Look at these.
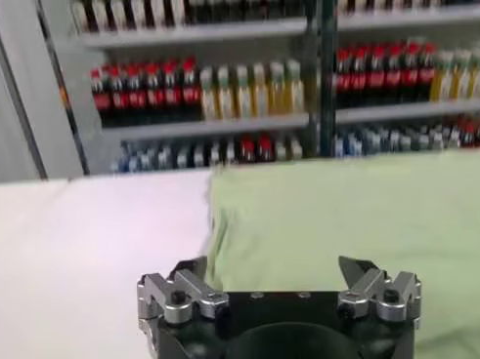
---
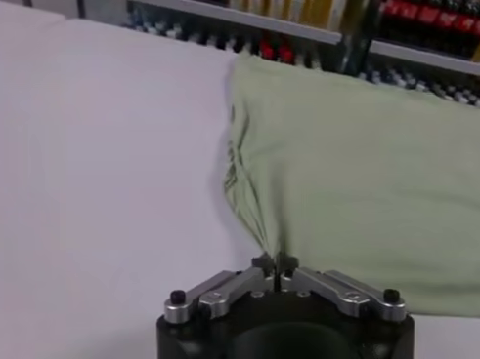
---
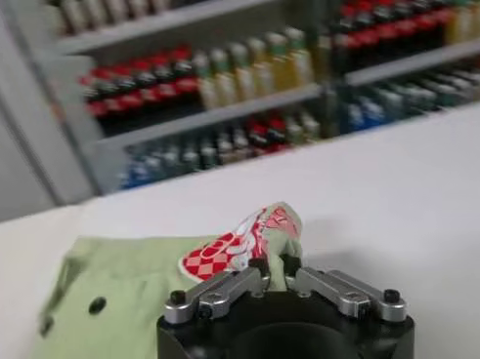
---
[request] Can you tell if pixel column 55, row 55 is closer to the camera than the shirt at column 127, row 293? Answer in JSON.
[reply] {"estimate": false}
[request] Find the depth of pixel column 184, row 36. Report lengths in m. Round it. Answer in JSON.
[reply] {"estimate_m": 1.44}
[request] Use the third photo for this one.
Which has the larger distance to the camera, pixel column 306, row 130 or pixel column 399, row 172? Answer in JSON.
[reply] {"estimate": "pixel column 306, row 130"}
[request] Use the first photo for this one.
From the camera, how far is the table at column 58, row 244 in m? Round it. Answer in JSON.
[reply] {"estimate_m": 0.46}
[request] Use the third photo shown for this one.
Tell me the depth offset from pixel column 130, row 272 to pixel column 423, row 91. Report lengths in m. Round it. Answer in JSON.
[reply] {"estimate_m": 0.93}
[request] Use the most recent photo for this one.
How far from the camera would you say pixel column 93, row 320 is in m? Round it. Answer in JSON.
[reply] {"estimate_m": 0.33}
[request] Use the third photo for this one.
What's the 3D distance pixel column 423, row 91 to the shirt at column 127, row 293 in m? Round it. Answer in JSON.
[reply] {"estimate_m": 1.39}
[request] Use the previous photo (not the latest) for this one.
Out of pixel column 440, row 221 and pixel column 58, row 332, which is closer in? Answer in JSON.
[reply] {"estimate": "pixel column 58, row 332"}
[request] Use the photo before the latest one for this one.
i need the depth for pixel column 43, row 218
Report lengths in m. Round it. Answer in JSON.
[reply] {"estimate_m": 0.25}
